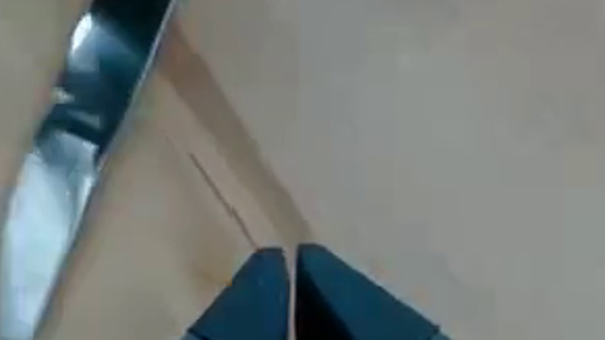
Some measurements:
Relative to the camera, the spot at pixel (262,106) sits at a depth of 5.6 in.
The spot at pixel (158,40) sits 5.7 in from the camera.
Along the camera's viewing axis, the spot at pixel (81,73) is 5.8 in out.
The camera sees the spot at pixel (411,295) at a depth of 5.3 in.
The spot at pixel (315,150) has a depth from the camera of 5.5 in.
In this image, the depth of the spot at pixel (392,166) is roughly 5.5 in.
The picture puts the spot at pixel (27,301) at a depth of 5.5 in.
